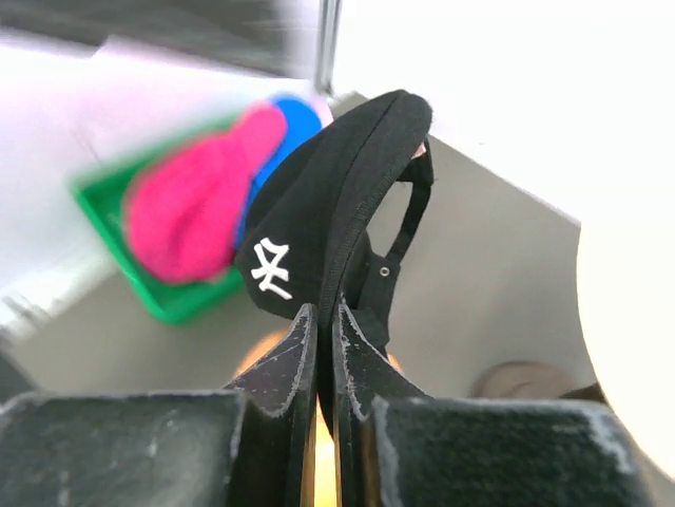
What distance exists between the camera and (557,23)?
1.790ft

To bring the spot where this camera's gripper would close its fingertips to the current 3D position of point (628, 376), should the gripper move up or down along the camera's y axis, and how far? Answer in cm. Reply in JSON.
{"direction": "down", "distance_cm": 4.8}

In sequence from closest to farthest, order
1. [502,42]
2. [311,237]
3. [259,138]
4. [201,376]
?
1. [311,237]
2. [201,376]
3. [259,138]
4. [502,42]

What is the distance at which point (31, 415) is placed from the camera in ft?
0.109

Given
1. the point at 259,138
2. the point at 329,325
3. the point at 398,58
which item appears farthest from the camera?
the point at 398,58

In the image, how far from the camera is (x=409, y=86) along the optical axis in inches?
29.26

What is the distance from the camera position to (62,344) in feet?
1.590

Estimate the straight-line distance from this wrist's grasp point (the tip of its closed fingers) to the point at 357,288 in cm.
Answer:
5.6

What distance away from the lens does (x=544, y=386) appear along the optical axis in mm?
505

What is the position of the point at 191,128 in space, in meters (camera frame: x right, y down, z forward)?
(-0.230, -0.203, 0.650)

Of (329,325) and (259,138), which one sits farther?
(259,138)

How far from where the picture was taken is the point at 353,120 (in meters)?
0.184

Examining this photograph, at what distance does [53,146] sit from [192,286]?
234 mm

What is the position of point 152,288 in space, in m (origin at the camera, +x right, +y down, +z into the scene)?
(-0.236, 0.040, 0.524)

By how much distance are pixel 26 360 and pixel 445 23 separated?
73.2cm

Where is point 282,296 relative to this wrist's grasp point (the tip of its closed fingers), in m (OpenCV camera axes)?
(-0.026, 0.001, 0.077)

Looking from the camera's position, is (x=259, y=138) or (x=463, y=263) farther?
(x=463, y=263)

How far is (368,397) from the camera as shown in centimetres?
7.3

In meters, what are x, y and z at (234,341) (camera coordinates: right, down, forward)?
(-0.127, 0.105, 0.512)

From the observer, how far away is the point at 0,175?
0.460 meters

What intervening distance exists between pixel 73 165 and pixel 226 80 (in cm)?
26.0

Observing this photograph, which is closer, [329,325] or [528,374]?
[329,325]

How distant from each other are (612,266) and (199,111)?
23.51 inches

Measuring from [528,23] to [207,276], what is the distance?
21.70 inches

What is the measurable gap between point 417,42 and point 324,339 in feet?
2.297

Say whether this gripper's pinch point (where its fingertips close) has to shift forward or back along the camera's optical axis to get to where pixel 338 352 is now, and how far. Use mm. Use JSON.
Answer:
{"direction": "back", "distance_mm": 50}

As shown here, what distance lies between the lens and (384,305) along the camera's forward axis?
8.50 inches
